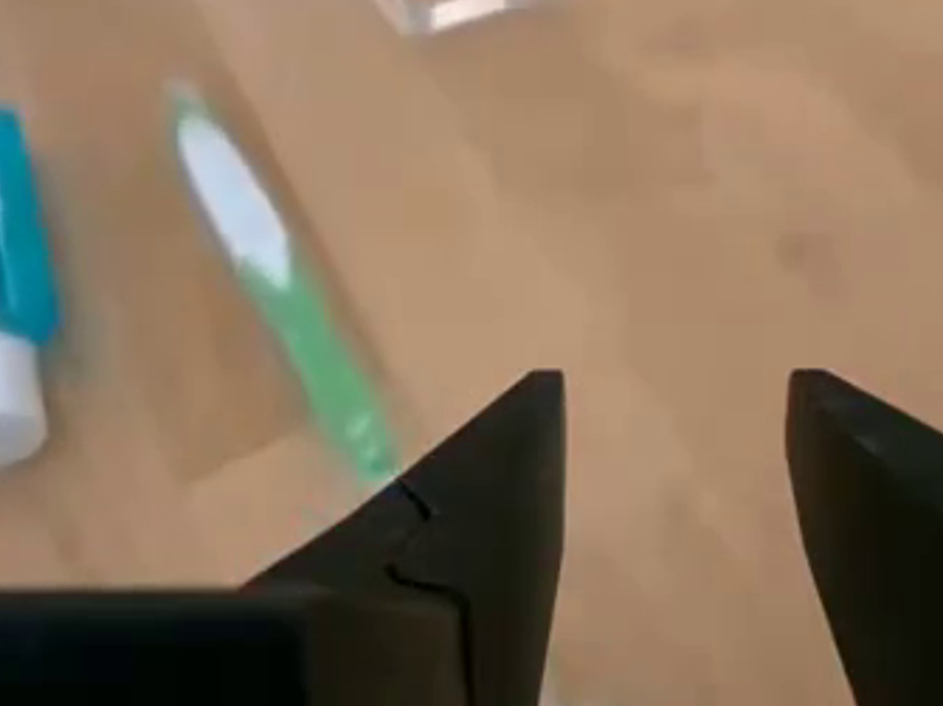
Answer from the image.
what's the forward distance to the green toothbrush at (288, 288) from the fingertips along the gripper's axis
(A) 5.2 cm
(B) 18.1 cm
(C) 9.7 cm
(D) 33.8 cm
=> C
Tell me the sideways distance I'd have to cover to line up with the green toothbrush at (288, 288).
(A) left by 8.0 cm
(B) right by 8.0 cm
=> A
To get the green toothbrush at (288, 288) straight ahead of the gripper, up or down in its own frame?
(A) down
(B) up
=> A
